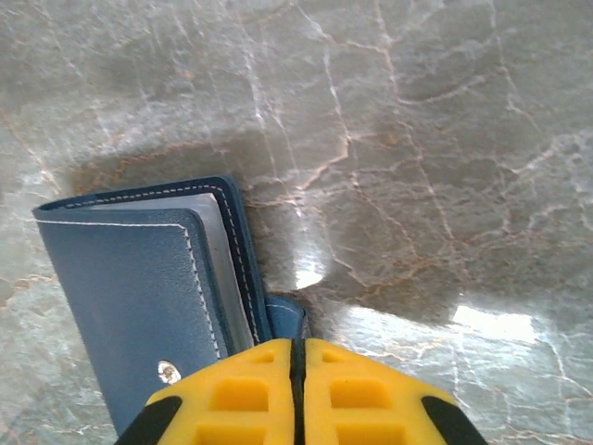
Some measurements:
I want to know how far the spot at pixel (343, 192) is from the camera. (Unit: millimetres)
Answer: around 97 millimetres
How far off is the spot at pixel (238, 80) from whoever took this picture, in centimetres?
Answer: around 9.7 centimetres
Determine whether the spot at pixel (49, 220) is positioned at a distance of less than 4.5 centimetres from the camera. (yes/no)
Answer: no
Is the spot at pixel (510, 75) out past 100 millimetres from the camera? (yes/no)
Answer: no
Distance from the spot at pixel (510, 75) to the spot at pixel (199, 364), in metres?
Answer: around 0.106 metres
